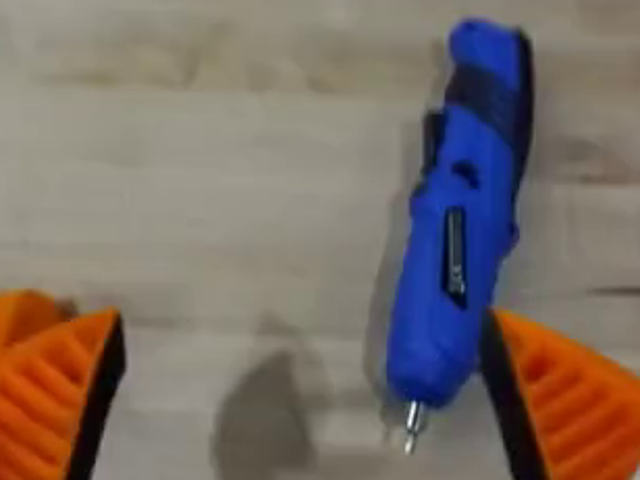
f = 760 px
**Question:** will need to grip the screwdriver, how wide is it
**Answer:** Around 5.2 cm, I'd say.

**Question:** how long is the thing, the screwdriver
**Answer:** It's 19.7 cm long.

